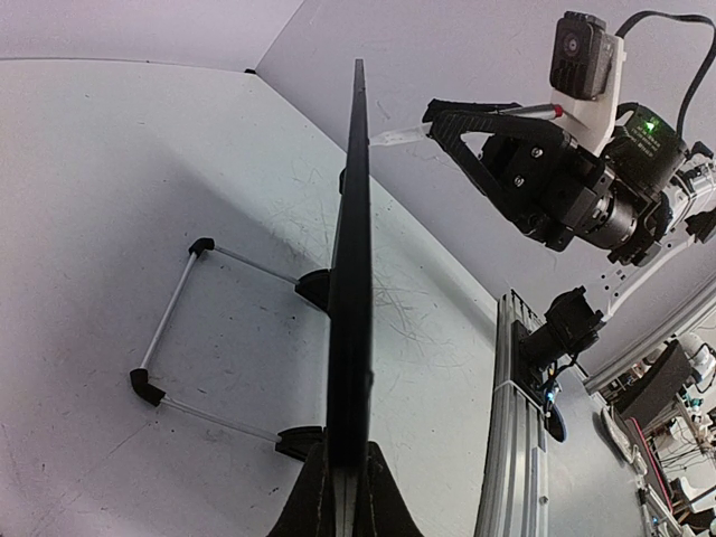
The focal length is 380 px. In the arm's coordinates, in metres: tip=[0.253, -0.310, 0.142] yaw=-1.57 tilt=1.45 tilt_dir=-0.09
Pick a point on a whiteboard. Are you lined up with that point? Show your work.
Whiteboard: pixel (352, 223)
Spot straight below the gripper: (192, 534)
Offset right in the picture ≈ -0.032 m (as if seen from straight overhead; perspective puts the point's pixel right of the landing spot)
Offset up in the picture ≈ 0.025 m
Picture right, in the arm's axes = (cos(yaw), sin(yaw)) = (cos(-1.57), sin(-1.57)) = (0.001, -1.000)
Picture up, in the arm's axes = (-sin(yaw), cos(yaw)) = (1.000, 0.001)
Move = offset right * picture right + offset up * picture up = -0.032 * (0.001, -1.000) + 0.025 * (1.000, 0.001) = (0.025, 0.032) m
Goal = tip + move = (0.253, -0.310) + (0.025, 0.032) = (0.278, -0.278) m
Distance to move = sqrt(0.025^2 + 0.032^2) = 0.041 m
Lined up (within 0.02 m)? 0.041 >= 0.02, so no
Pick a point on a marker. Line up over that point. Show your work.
Marker: pixel (396, 137)
Spot straight below the gripper: (192, 534)
Offset right in the picture ≈ 0.000 m
Offset up in the picture ≈ 0.163 m
Picture right, in the arm's axes = (cos(yaw), sin(yaw)) = (cos(-1.57), sin(-1.57)) = (0.001, -1.000)
Picture up, in the arm's axes = (-sin(yaw), cos(yaw)) = (1.000, 0.001)
Move = offset right * picture right + offset up * picture up = 0.000 * (0.001, -1.000) + 0.163 * (1.000, 0.001) = (0.163, 0.000) m
Goal = tip + move = (0.253, -0.310) + (0.163, 0.000) = (0.416, -0.310) m
Distance to move = sqrt(0.163^2 + 0.000^2) = 0.163 m
Lined up before moving (within 0.02 m)? 0.163 >= 0.02, so no
